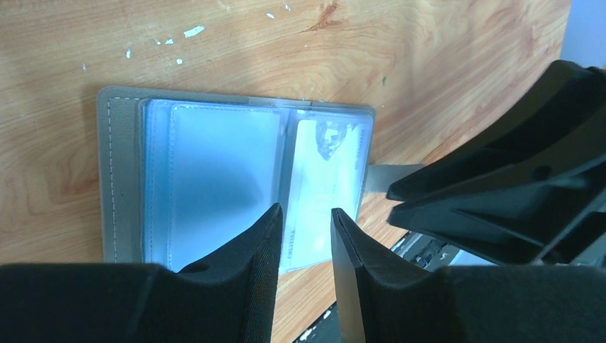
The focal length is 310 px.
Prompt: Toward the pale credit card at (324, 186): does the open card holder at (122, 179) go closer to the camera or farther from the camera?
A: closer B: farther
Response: B

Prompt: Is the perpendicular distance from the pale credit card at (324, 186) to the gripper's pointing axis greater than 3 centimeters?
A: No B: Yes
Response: A

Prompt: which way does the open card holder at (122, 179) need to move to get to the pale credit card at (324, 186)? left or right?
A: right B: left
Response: A

